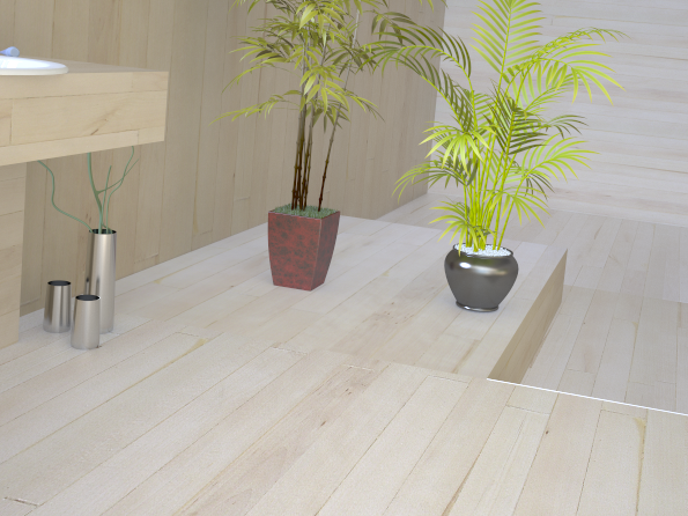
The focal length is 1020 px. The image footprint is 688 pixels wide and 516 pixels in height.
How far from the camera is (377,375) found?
2.82 m

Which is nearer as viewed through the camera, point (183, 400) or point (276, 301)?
point (183, 400)

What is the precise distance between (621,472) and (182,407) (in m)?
1.03

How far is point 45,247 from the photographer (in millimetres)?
3137

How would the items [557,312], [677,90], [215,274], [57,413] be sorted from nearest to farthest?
[57,413], [215,274], [557,312], [677,90]

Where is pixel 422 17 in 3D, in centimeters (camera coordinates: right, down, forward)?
(54, -166, 694)

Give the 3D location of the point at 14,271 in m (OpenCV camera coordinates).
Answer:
(-0.87, 0.03, 2.78)

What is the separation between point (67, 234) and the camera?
3.24m

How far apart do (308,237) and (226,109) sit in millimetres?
889

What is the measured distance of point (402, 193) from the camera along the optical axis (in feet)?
23.4

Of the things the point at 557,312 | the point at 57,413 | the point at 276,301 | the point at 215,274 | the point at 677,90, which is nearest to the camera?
the point at 57,413

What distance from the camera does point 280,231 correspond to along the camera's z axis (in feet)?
11.8

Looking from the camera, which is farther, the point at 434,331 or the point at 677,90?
the point at 677,90

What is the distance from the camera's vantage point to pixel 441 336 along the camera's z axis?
3.23 m

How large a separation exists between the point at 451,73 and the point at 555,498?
19.0 ft

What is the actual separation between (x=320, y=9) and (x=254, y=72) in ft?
3.74

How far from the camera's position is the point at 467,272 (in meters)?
3.45

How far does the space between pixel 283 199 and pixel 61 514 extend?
312 cm

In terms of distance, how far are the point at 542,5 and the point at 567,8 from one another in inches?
7.1

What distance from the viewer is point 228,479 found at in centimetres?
213

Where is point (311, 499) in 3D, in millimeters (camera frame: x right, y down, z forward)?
(-62, 472, 2073)

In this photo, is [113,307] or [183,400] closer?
[183,400]

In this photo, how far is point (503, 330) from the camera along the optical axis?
11.0ft
